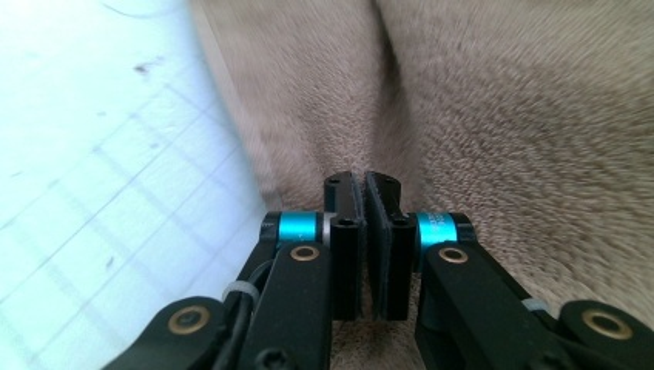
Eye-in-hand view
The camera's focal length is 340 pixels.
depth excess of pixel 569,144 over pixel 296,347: 5.8 centimeters
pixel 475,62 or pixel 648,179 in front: pixel 648,179
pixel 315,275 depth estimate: 6.5 centimeters
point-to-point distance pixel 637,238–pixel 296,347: 9.9 centimeters
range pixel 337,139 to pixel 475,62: 6.6 centimeters
